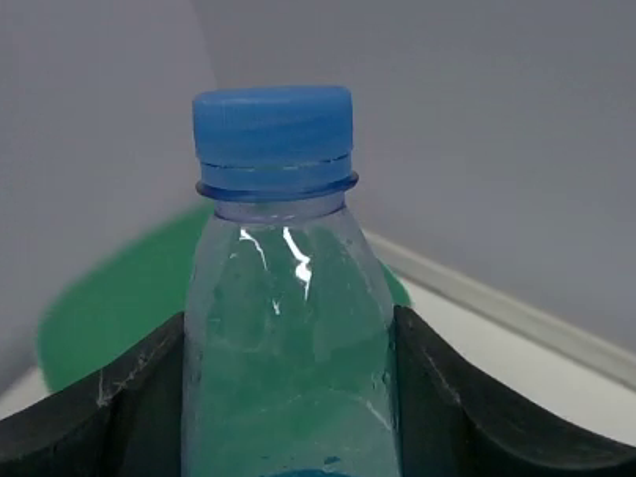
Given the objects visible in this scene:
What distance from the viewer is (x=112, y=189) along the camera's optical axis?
28.67 inches

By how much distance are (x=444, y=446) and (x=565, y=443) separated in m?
0.018

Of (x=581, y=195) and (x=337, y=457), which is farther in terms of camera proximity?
(x=581, y=195)

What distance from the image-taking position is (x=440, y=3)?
1.640ft

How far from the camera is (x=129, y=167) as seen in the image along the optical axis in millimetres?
737

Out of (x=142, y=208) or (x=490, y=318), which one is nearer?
(x=490, y=318)

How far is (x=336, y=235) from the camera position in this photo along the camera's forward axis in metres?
0.126

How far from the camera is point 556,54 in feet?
1.512

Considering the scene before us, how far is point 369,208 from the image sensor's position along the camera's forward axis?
2.416 feet

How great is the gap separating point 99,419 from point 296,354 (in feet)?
0.154

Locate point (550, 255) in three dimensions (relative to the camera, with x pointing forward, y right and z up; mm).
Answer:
(593, 222, -16)

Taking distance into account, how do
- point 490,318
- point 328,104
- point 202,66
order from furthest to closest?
1. point 202,66
2. point 490,318
3. point 328,104

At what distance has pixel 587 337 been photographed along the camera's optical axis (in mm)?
627

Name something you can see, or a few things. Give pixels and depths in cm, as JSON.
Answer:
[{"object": "bottle", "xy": [284, 255], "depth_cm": 12.3}, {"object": "bin", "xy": [118, 309], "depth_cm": 45.2}]

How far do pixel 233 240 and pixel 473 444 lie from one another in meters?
0.066

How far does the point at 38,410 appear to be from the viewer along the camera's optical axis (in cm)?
8.8

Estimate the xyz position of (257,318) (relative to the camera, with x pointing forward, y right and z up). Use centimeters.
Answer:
(12.3, -1.2, -1.6)

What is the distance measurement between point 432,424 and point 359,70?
21.52 inches
